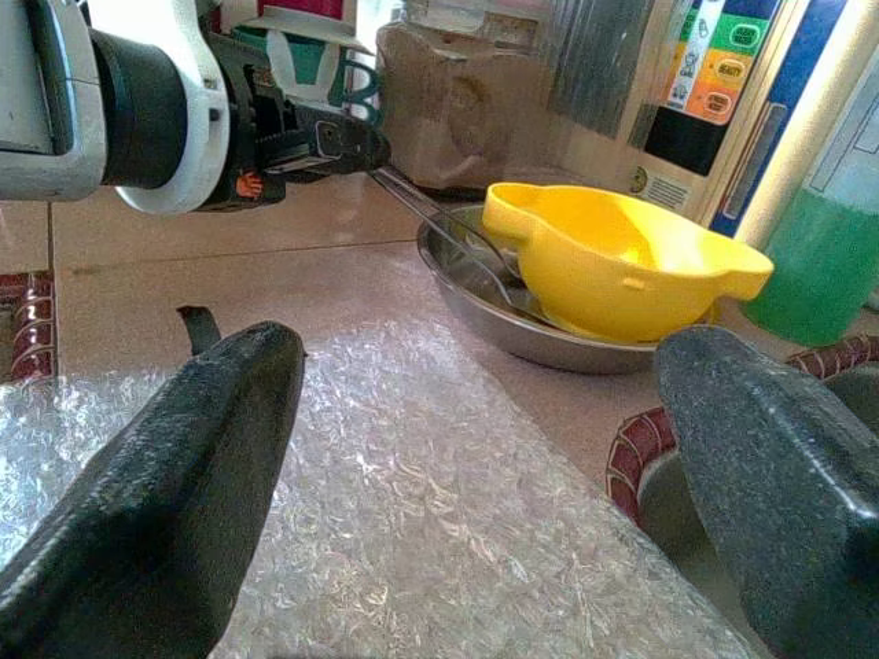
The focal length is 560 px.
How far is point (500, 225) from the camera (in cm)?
26.7
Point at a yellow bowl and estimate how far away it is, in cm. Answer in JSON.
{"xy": [621, 268], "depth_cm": 22.7}
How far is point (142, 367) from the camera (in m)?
0.21
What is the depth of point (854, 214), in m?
0.29
